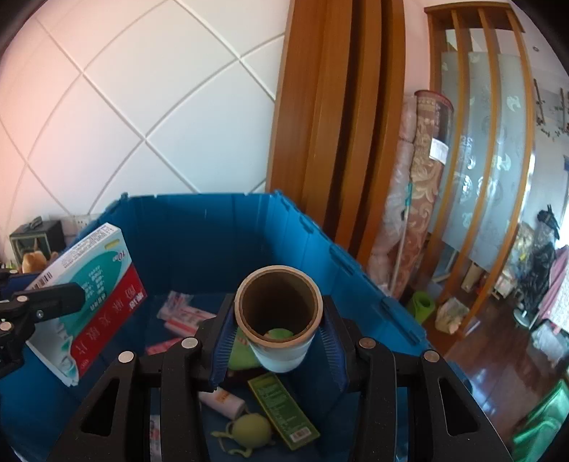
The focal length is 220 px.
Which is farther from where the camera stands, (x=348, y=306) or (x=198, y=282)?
(x=198, y=282)

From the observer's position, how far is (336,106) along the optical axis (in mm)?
626

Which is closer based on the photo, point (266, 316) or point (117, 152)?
point (266, 316)

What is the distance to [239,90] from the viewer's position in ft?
2.07

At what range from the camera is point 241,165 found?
2.447 feet

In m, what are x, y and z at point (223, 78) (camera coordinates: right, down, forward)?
(-0.198, -0.509, 0.593)

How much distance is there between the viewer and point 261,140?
733mm

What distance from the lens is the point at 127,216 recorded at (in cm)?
41.2

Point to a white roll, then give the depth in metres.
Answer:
(280,317), 0.146 metres

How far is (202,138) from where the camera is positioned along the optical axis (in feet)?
2.16

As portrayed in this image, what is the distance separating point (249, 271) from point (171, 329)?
0.28 m

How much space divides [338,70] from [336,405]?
84.9 centimetres

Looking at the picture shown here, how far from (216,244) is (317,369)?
39.3cm

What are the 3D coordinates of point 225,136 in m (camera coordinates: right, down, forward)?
(-0.196, -0.318, 0.684)

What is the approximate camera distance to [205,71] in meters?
0.56

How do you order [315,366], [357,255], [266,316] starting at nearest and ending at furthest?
[266,316]
[315,366]
[357,255]

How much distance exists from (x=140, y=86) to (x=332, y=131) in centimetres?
65.5

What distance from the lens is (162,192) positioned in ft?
2.23
